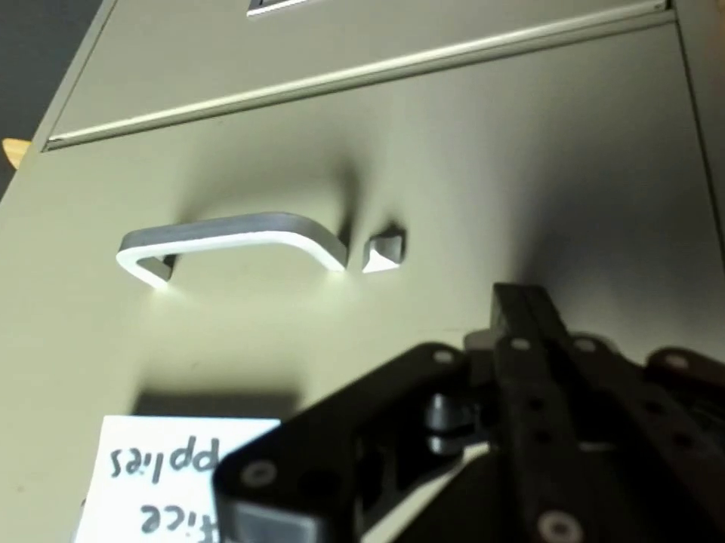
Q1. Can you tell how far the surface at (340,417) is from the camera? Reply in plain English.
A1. Around 10.6 centimetres.

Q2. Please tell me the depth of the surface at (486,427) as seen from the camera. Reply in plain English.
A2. Its depth is about 9.1 centimetres.

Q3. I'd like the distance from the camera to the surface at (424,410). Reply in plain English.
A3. That's 11.9 centimetres.

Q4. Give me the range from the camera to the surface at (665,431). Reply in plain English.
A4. I'd estimate 8.6 centimetres.

